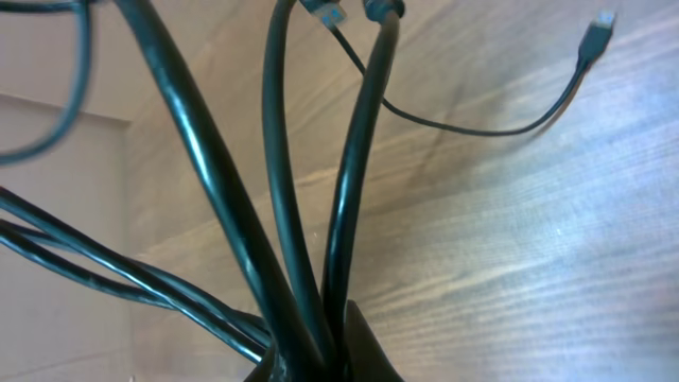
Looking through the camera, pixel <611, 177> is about 26.8 centimetres away.
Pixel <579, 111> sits 28.4 centimetres from the camera.
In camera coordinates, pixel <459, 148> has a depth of 34.8 centimetres.
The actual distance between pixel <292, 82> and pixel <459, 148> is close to 28.5 centimetres.
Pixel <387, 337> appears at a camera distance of 38.9 centimetres.
